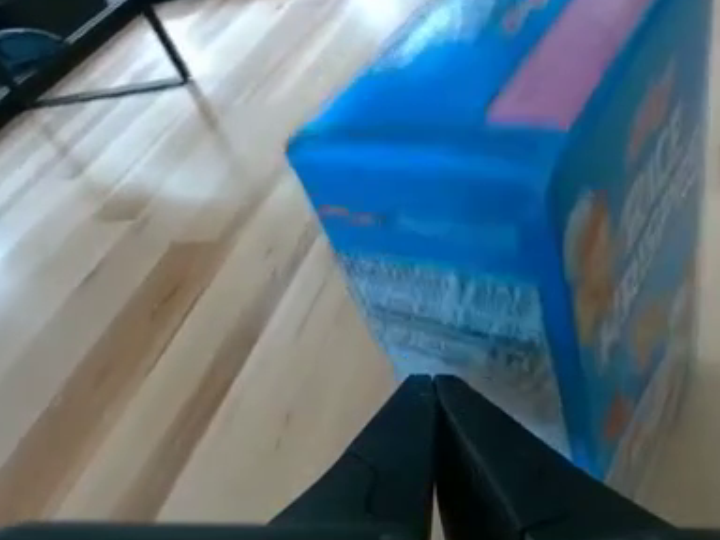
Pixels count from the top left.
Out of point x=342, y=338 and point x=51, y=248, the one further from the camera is point x=51, y=248.
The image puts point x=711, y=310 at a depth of 18.1 centimeters.
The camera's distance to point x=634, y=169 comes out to 9.3 centimeters.
